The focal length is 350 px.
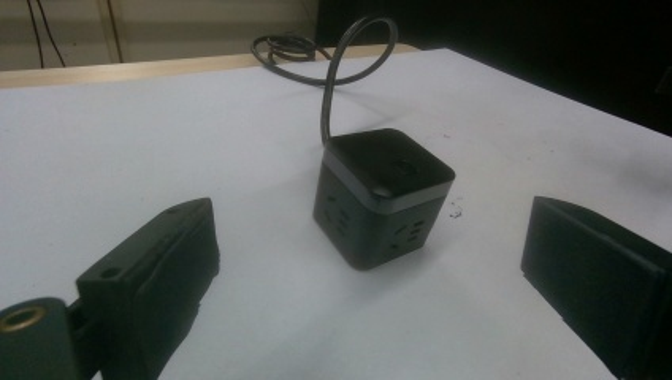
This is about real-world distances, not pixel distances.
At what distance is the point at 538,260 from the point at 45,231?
0.762 ft

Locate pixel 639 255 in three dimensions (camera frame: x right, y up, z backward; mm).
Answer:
(59, -13, -67)

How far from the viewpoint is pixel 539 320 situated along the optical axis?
0.639ft

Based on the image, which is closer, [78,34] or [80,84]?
[80,84]

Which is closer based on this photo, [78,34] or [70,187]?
[70,187]

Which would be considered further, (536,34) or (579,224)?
(536,34)

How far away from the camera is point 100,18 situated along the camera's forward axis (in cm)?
118.8

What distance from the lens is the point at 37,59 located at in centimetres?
112.2

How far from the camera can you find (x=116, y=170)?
0.232 metres

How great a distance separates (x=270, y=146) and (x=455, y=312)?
0.618 feet

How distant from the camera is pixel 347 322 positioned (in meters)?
0.174

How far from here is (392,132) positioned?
219 millimetres

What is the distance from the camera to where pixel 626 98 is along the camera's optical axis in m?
0.676

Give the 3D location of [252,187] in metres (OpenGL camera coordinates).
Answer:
(-0.059, 0.002, -0.244)

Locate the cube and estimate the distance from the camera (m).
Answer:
(381, 195), 0.167 m

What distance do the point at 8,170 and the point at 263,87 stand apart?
0.748 feet

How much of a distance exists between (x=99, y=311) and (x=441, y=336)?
0.537ft

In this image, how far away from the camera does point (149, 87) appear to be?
12.96 inches
